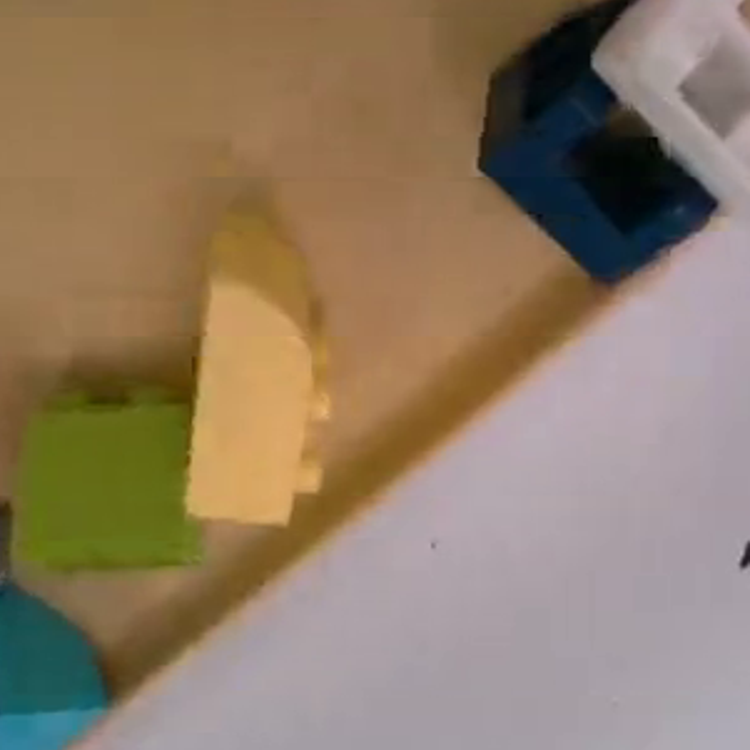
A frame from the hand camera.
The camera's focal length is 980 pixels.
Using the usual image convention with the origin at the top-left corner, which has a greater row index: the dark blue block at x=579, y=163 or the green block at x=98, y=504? The green block
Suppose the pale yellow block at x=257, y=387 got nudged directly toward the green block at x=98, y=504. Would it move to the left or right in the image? Left
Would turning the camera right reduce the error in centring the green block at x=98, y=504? No
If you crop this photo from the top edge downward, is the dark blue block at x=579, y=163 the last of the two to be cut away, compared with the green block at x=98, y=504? No
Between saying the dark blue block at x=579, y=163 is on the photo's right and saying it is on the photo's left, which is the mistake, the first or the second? The second
